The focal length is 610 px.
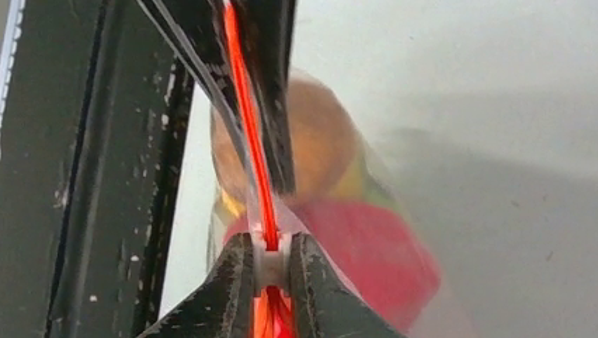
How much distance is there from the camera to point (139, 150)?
411mm

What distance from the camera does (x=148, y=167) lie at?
409 millimetres

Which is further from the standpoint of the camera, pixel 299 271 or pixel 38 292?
pixel 38 292

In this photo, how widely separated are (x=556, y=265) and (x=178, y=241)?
0.243m

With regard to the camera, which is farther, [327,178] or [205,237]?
[205,237]

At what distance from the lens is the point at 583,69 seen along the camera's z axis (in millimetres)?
396

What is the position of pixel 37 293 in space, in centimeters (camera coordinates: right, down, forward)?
(-17.8, 8.5, 40.1)

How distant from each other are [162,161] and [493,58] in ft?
0.759

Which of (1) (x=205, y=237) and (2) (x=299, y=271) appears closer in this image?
(2) (x=299, y=271)

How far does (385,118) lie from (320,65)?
5.7cm

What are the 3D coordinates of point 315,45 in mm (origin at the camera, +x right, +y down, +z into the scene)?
(10, -84, 413)

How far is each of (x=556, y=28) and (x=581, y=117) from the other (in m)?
0.060

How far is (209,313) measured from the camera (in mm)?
92

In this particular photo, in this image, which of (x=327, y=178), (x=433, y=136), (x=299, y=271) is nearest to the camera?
(x=299, y=271)

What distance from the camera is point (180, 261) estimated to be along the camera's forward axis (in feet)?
1.317

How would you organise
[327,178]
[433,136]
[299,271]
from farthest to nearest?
1. [433,136]
2. [327,178]
3. [299,271]

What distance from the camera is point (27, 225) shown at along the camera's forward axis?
0.408 meters

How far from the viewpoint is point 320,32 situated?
41.3 centimetres

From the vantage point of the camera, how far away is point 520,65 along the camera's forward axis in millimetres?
399

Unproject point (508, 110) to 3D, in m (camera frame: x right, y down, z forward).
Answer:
(0.135, -0.038, 0.396)

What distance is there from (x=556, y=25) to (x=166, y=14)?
33.4 centimetres

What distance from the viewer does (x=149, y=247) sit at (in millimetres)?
403

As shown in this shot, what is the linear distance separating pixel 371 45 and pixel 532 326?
20.7 centimetres
